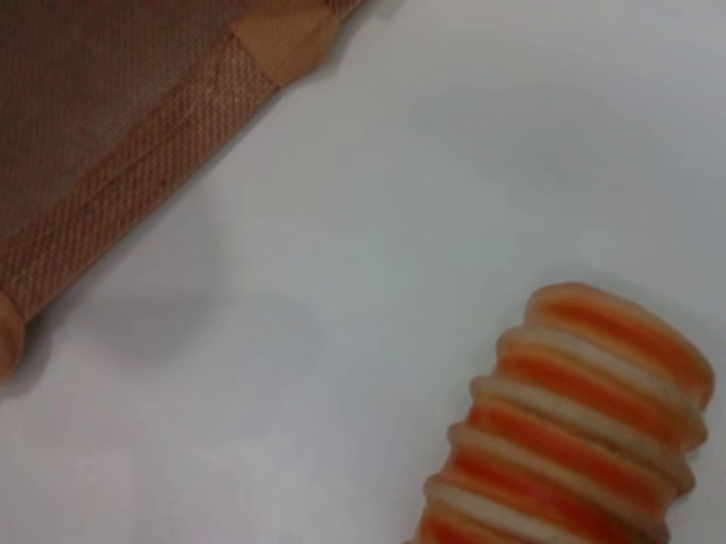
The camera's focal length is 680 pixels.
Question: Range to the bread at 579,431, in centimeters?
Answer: 16.9 centimeters

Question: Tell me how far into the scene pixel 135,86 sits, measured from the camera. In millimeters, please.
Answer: 248 millimeters

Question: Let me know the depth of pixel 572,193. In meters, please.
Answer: 0.239 meters

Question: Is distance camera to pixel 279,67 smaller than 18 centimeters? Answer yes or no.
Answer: no

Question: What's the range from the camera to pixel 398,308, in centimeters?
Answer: 23.1 centimeters

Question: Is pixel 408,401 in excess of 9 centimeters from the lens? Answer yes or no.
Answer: yes

